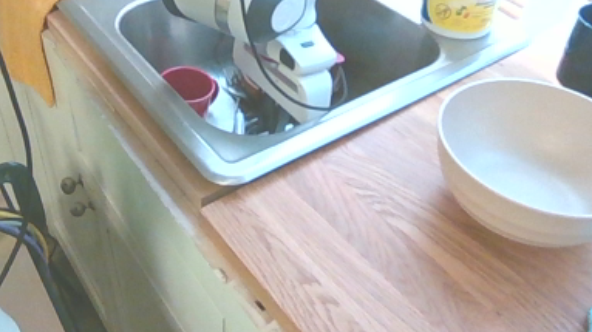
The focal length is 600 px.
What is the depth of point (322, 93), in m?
0.804
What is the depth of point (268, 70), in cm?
87.4
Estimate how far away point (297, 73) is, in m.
0.784
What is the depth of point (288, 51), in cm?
79.1
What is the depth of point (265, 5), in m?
0.694
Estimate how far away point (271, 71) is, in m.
0.868
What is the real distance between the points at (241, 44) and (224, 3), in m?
0.217
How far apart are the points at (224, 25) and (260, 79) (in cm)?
18.9
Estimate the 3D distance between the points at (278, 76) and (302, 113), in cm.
6.8
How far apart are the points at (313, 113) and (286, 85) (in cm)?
5.8
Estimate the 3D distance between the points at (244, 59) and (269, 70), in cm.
6.9
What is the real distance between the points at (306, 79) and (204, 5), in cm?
17.0
